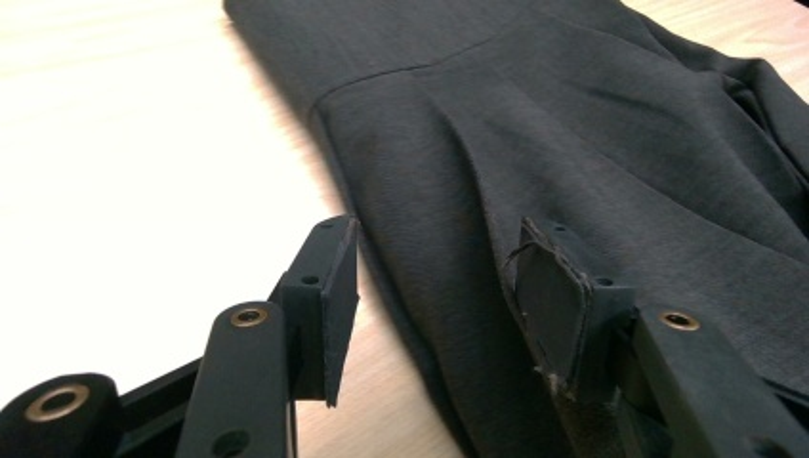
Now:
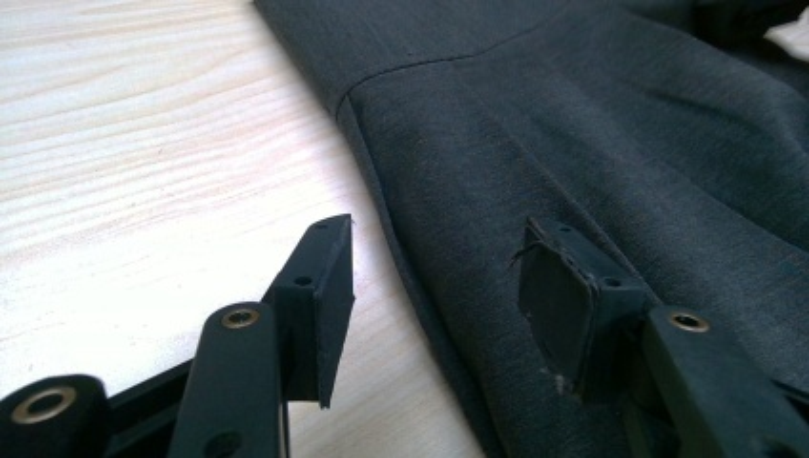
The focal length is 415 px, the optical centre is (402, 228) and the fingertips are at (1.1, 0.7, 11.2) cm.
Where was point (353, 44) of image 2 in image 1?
[320, 60]
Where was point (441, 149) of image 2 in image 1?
[397, 152]
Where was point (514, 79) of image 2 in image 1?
[467, 87]
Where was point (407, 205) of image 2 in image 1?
[370, 203]
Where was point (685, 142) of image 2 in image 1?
[622, 135]
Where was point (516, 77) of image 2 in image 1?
[469, 85]
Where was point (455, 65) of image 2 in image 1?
[413, 74]
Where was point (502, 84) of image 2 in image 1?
[457, 92]
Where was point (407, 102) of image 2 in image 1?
[368, 110]
